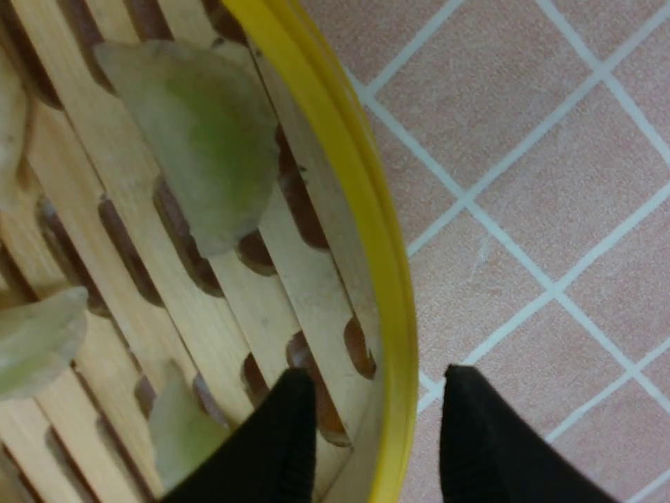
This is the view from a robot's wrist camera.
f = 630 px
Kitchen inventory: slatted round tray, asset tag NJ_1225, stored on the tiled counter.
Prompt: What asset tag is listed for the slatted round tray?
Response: The slatted round tray's asset tag is NJ_1225.

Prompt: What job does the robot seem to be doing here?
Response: Handling dumpling-like food pieces

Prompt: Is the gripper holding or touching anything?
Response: Possibly the curved rim between its fingers

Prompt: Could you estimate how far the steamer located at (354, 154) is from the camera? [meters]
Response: 0.111 m

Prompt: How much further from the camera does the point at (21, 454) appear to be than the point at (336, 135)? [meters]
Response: 0.066 m

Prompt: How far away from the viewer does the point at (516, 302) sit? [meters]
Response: 0.181 m

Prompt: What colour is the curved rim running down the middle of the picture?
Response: Yellow

